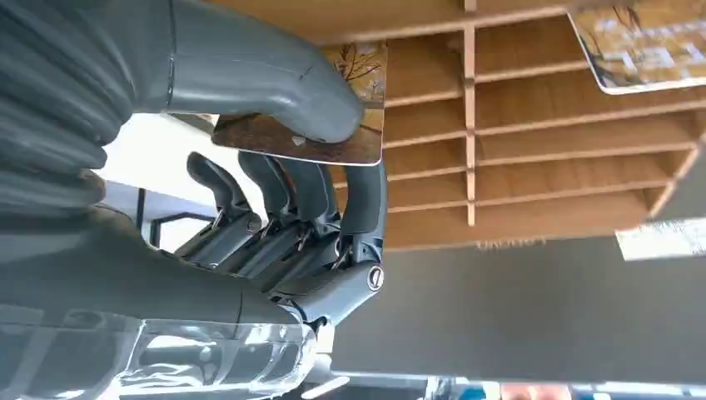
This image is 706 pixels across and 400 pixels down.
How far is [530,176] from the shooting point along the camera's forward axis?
0.651 ft

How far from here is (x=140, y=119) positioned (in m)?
0.268
